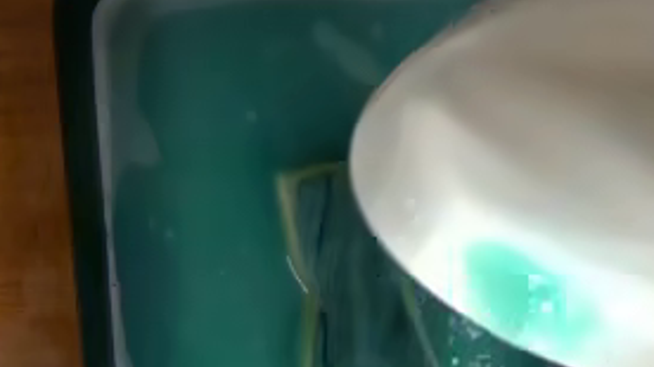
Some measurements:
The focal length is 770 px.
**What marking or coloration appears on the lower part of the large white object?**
A bright, pale turquoise patch appears on the lower part of the white object.

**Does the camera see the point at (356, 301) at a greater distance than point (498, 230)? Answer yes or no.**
yes

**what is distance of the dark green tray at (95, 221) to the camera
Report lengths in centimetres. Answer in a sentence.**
The camera is separated from the dark green tray at (95, 221) by 29.2 cm.

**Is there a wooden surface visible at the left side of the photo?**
Yes, a brown wooden surface is visible along the left edge.

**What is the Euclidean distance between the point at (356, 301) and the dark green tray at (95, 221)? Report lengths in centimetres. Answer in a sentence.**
The direct distance between the point at (356, 301) and the dark green tray at (95, 221) works out to 10.0 cm.

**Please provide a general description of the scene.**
A large, smooth white object with a curved edge fills much of the right side, above a teal-green surface with a dark rim. A dark item with yellowish edging lies partly hidden beneath the white object, and a strip of brown surface appears at the left. The image is somewhat blurry.

